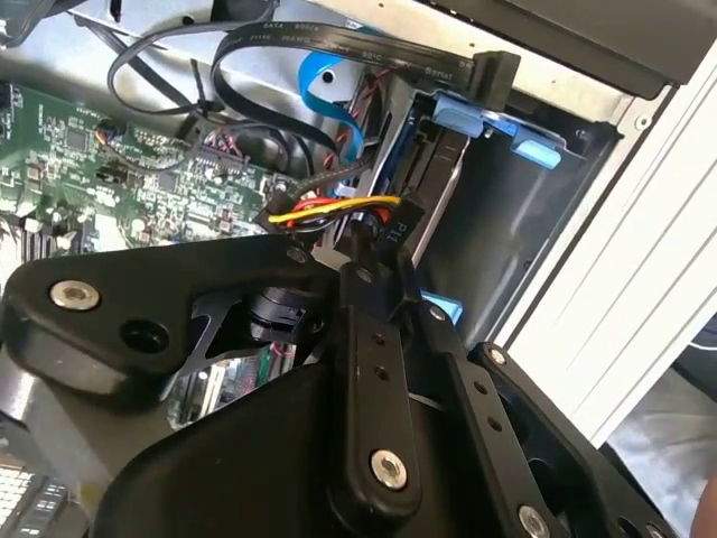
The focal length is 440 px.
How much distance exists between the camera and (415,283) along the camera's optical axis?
13.2cm

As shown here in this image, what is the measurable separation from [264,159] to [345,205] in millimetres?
172

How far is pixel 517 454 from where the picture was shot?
0.075 m

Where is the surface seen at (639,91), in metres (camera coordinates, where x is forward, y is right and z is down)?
(0.135, 0.086, -0.054)

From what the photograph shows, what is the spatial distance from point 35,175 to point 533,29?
0.309 m

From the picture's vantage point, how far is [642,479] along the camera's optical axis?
64.9 cm

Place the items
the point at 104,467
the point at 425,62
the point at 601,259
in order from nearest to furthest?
the point at 104,467
the point at 425,62
the point at 601,259

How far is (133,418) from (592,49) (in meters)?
0.147

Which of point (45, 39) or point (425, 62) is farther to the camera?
point (45, 39)

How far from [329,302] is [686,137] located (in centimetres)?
33.8

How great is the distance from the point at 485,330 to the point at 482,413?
11.7 centimetres

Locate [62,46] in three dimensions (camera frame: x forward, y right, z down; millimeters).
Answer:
(266, -180, -135)

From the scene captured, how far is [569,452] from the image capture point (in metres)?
0.087

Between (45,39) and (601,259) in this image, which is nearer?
(45,39)

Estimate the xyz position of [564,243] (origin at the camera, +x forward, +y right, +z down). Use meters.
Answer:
(0.162, 0.076, -0.009)

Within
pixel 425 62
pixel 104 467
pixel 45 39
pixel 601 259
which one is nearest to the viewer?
pixel 104 467

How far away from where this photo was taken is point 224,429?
66 millimetres

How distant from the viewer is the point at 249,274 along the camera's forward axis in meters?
0.097

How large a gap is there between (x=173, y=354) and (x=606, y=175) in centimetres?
14.6

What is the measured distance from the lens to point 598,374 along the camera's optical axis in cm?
42.9

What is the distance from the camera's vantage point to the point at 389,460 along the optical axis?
0.065m

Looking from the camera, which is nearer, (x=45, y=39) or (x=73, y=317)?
(x=73, y=317)

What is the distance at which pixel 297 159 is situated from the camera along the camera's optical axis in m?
0.298
